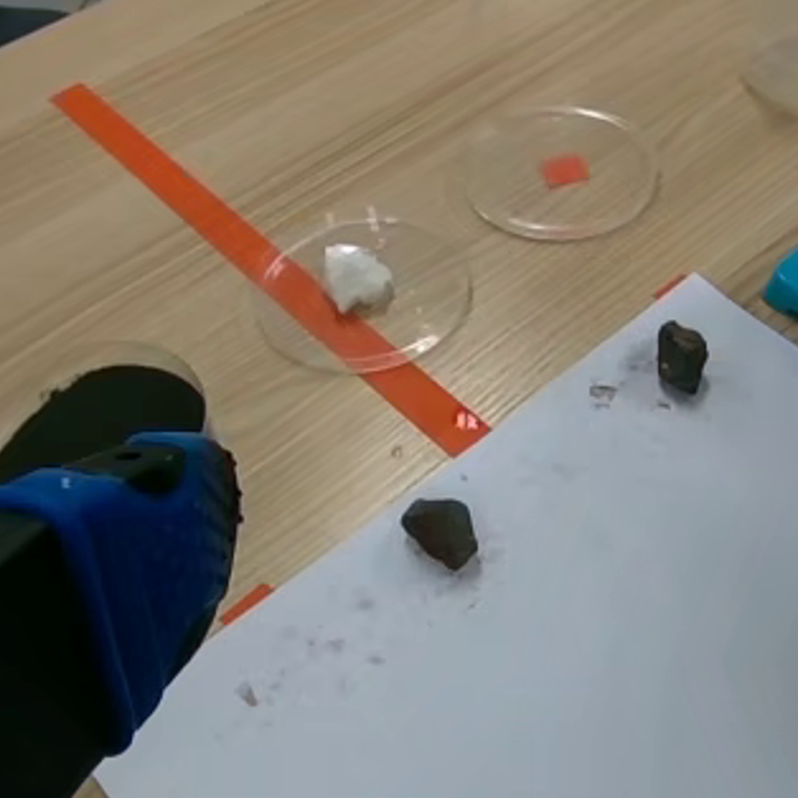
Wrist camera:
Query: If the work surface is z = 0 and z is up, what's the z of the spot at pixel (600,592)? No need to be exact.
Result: Measured up from the work surface, the spot at pixel (600,592) is at 0 millimeters.
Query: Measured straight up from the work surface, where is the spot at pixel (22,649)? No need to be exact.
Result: Measured up from the work surface, the spot at pixel (22,649) is at 233 millimeters.
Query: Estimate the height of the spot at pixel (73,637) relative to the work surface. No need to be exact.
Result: The spot at pixel (73,637) is 226 millimeters above the work surface.
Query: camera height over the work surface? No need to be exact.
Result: The camera is 309 millimeters above the work surface.
